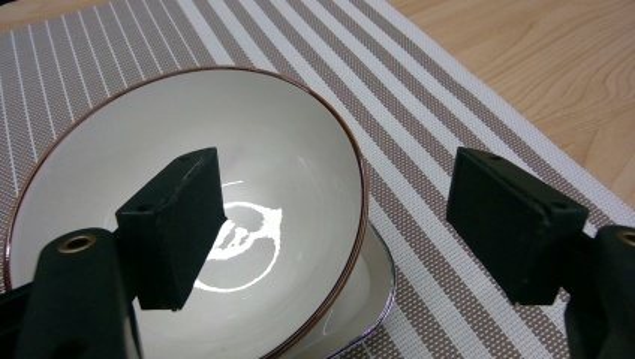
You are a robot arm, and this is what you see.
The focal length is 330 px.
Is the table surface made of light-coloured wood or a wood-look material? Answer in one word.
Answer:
Yes
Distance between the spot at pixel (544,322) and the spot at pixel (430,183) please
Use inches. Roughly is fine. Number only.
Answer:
3
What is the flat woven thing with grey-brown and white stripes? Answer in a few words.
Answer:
A striped placemat
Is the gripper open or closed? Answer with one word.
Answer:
Open
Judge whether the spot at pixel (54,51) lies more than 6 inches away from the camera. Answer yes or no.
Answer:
yes
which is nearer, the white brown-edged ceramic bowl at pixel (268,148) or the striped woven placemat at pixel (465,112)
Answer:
white brown-edged ceramic bowl
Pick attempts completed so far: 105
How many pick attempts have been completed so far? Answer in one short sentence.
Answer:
105 pick attempts have been completed so far.
